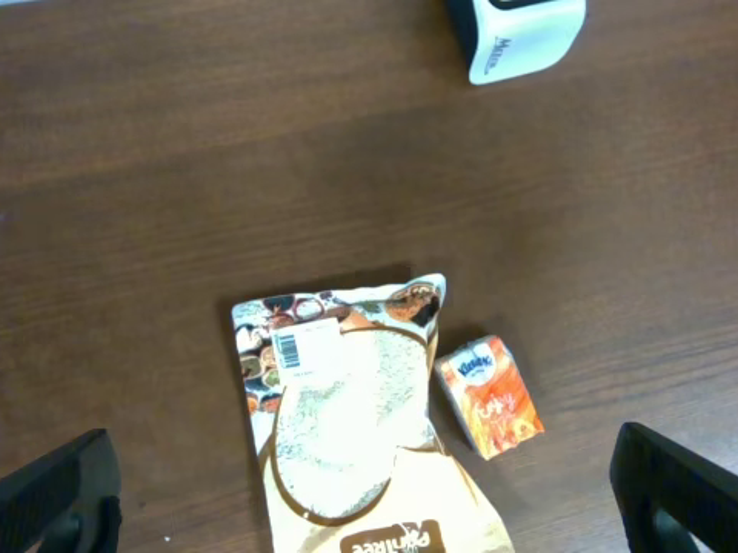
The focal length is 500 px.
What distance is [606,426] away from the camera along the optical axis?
38.2 cm

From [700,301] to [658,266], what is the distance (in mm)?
45

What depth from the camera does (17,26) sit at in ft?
1.276

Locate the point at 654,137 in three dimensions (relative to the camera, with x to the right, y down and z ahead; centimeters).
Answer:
(24.7, -12.0, 42.9)

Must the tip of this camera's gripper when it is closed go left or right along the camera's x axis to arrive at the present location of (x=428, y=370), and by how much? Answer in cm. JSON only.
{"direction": "right", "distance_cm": 4.2}

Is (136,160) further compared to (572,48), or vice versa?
(572,48)

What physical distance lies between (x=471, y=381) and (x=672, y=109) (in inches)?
12.12

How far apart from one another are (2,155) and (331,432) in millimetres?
320

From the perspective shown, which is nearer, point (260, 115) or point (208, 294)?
point (208, 294)

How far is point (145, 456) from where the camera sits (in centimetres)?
34.5

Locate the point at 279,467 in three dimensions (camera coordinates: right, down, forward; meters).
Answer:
(-0.062, 0.133, 0.345)

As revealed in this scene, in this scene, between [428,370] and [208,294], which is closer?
[428,370]

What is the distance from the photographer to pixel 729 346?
40.3 centimetres

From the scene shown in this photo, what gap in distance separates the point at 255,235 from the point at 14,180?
0.602 feet

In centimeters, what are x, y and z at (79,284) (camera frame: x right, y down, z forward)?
(-21.1, 0.6, 36.0)

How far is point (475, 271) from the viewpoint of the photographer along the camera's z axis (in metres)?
0.392

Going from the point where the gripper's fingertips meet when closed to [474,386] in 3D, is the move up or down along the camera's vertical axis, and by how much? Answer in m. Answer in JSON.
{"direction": "down", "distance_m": 0.042}

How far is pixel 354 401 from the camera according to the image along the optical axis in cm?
34.7

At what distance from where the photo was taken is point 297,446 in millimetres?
348

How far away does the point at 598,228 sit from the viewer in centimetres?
40.9

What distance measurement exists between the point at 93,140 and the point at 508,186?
1.074ft

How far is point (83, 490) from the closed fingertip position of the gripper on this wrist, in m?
0.049

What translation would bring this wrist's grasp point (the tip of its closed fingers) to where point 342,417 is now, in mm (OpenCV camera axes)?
(-18, 64, 252)

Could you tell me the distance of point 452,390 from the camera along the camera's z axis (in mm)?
347

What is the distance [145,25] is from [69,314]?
0.776 feet
